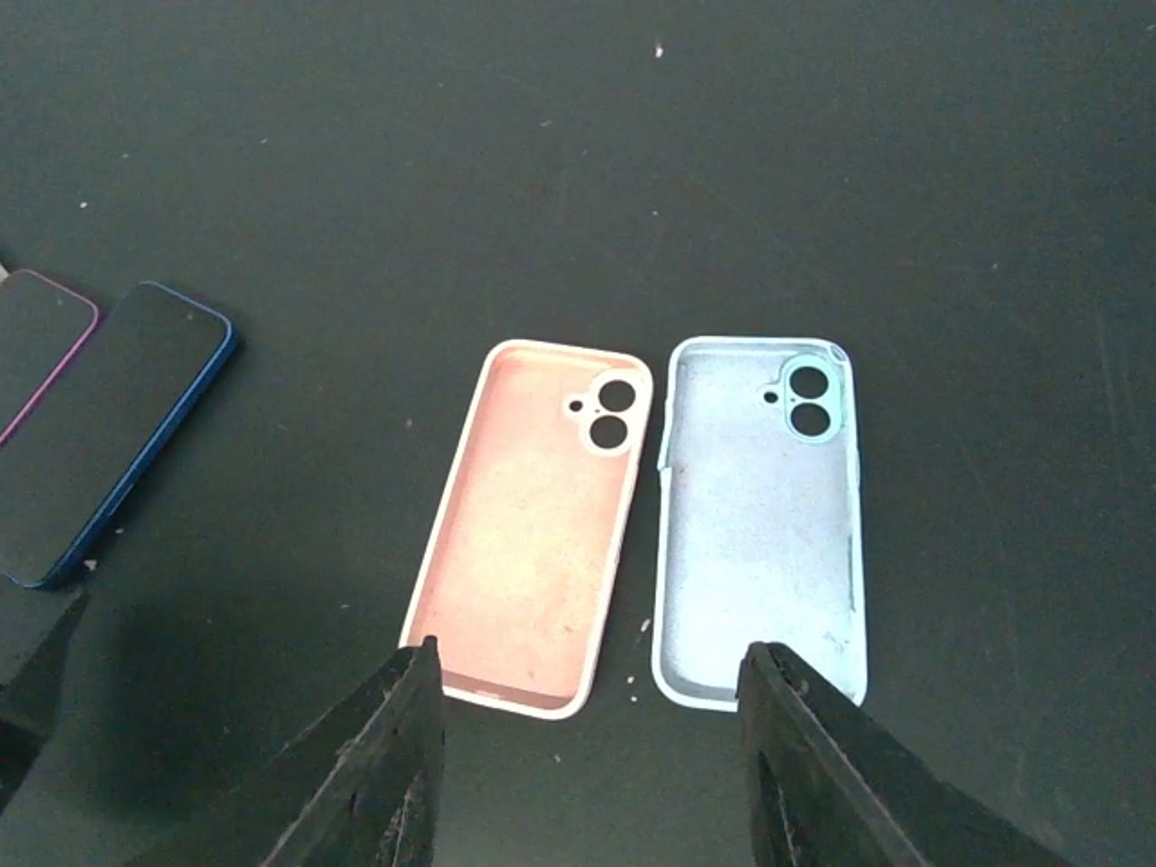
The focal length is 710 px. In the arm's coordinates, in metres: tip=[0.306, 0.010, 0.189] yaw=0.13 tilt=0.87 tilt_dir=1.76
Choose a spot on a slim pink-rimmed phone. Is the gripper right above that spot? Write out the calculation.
Slim pink-rimmed phone: at (46, 320)
Going straight down, the gripper lands at: (627, 721)
Offset right in the picture: about -0.289 m
Offset up in the picture: about 0.189 m
Picture right, in the arm's axes = (cos(yaw), sin(yaw)) = (cos(0.13), sin(0.13)) = (0.992, 0.130)
Picture up, in the arm's axes = (-sin(yaw), cos(yaw)) = (-0.130, 0.992)
Move = offset right * picture right + offset up * picture up = -0.289 * (0.992, 0.130) + 0.189 * (-0.130, 0.992) = (-0.311, 0.150) m
New position = tip + move = (0.306, 0.010) + (-0.311, 0.150) = (-0.005, 0.160) m
Distance to move = sqrt((-0.311)^2 + 0.150^2) = 0.345 m
Lined up (within 0.02 m)? 0.345 >= 0.02, so no
